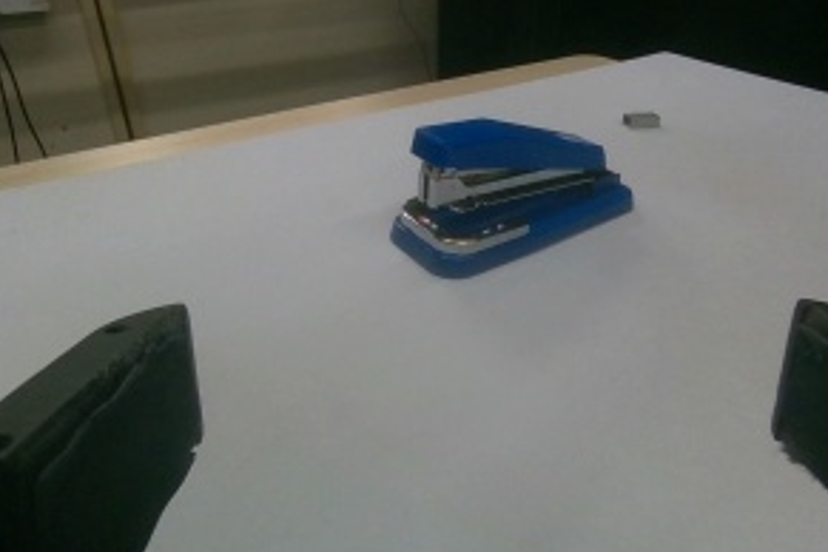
Compared to 5 cm, is the blue stapler wider?
Answer: Yes.
Say the depth of the blue stapler. Report lengths in centimeters. A rough figure will do. Leave out the unit.
Answer: 31
